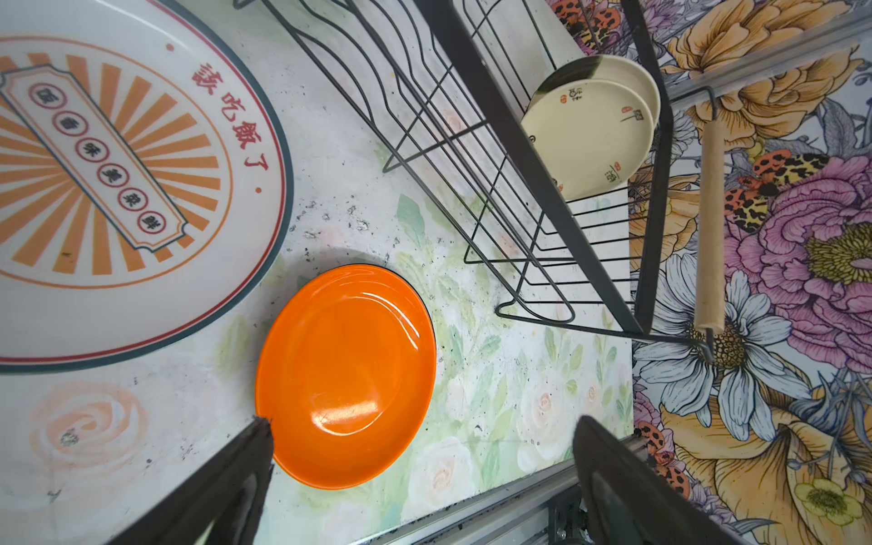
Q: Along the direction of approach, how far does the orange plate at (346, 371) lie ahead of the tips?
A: 4.7 inches
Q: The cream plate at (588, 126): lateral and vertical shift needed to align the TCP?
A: right by 8.0 inches, up by 2.4 inches
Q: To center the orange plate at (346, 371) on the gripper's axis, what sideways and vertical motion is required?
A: left by 2.3 inches, down by 3.7 inches
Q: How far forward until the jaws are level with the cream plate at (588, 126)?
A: 13.2 inches
